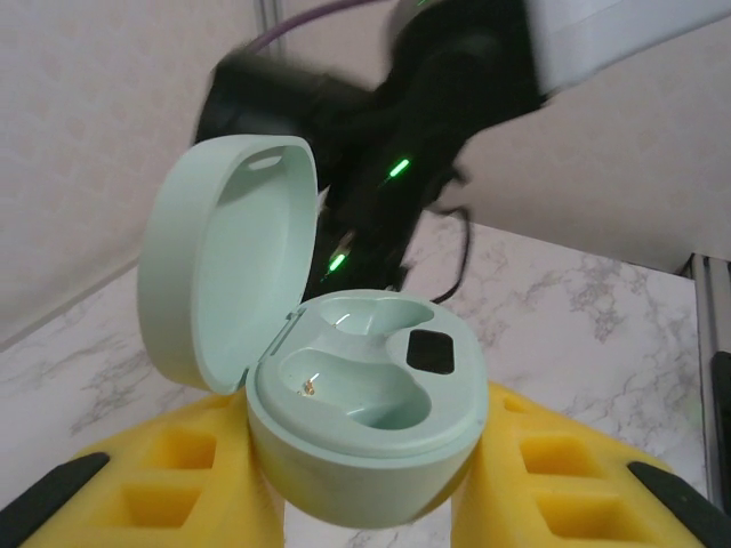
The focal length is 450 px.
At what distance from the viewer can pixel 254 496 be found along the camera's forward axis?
64mm

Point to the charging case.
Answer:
(366,422)

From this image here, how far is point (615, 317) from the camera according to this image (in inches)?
21.49

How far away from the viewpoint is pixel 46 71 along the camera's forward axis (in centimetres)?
49.4

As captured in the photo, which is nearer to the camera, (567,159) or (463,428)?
(463,428)

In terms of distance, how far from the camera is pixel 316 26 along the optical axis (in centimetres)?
74.2

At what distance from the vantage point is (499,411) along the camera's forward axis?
7.3 cm

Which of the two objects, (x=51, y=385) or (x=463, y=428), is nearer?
(x=463, y=428)

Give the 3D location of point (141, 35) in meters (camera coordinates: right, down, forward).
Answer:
(-0.292, -0.311, 0.578)

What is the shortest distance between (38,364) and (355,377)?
22.04 inches

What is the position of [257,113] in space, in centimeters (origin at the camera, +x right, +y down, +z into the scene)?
(-5.0, -7.5, 20.8)

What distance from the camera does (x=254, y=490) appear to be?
0.06 meters

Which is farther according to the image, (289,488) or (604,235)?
(604,235)

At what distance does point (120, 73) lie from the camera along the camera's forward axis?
1.865 ft

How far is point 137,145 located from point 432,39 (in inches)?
22.53

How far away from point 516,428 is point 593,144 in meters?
0.68

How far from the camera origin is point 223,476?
0.06 meters

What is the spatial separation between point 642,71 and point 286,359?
2.179 ft
